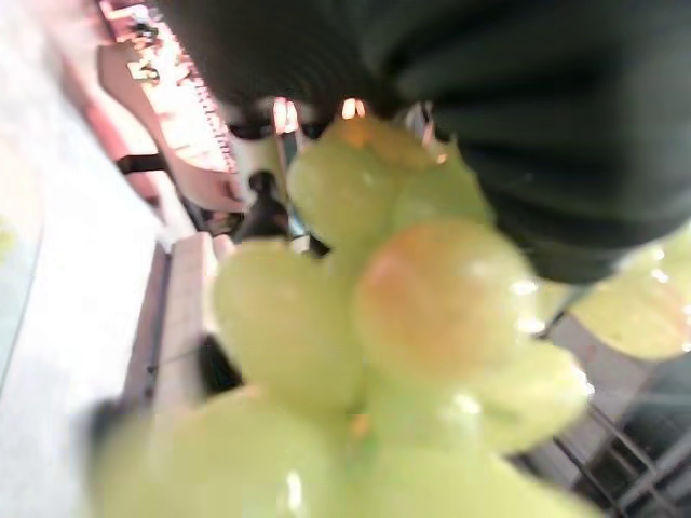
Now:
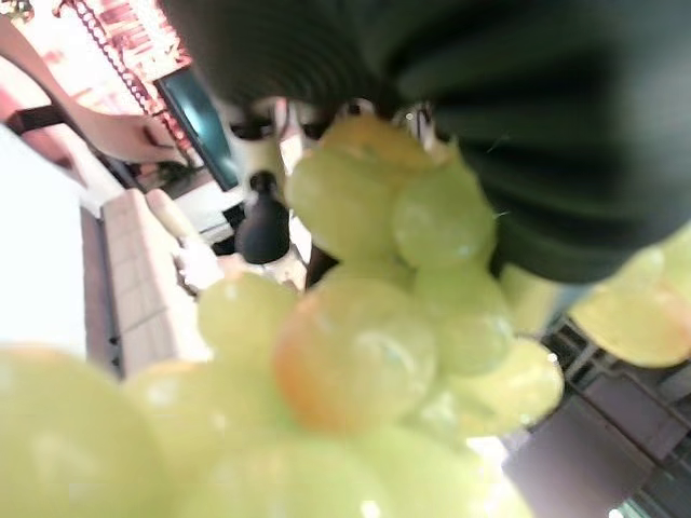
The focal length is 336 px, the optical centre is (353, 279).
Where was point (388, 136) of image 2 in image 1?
moved
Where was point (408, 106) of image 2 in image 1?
on the gripper
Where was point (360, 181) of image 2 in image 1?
moved
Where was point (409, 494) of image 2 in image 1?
out of view
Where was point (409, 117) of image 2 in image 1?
moved
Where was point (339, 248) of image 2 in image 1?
moved
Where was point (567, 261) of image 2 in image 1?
on the gripper
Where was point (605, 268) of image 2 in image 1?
on the gripper
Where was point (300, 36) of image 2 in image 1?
on the gripper
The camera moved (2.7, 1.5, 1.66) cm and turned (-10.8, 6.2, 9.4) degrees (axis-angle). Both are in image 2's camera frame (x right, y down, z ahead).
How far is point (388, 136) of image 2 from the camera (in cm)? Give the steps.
Match in image 1: it moved, so can't triangulate
Estimated depth ≈ 8.4 cm
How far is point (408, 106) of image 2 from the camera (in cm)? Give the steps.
Match in image 1: it moves with the camera, so can't triangulate
Estimated depth ≈ 7.5 cm
